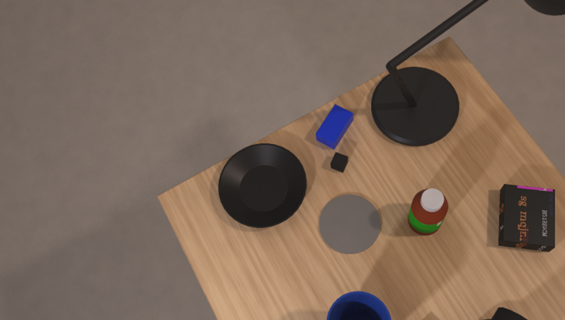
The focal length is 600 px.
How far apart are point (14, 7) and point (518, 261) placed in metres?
2.160

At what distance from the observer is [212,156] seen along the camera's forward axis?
2021mm

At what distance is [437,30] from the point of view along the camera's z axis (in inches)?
31.03

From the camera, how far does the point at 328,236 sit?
92.0 cm

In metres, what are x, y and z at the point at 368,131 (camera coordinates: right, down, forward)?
(0.140, -0.046, 0.981)

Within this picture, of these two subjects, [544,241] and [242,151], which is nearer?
[544,241]

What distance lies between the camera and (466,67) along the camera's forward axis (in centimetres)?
100.4

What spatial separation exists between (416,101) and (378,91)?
0.213ft

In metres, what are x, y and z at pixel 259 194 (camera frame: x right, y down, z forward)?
(-0.037, 0.055, 0.957)

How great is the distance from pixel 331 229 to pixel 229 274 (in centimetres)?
17.1

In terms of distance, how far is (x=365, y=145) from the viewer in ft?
3.191

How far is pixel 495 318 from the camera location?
73.6 cm

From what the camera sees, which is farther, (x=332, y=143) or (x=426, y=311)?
(x=332, y=143)

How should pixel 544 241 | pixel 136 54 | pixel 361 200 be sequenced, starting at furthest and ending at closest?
pixel 136 54 > pixel 361 200 > pixel 544 241

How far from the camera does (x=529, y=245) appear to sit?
2.834ft

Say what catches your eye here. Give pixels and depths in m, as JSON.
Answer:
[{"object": "bottle", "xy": [427, 211], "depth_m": 0.831}, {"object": "block", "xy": [334, 127], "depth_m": 0.958}, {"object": "plate", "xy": [262, 185], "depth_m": 0.962}, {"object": "cube", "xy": [339, 162], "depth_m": 0.944}]

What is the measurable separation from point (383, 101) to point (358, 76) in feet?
3.658

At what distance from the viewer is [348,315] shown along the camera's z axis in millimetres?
864
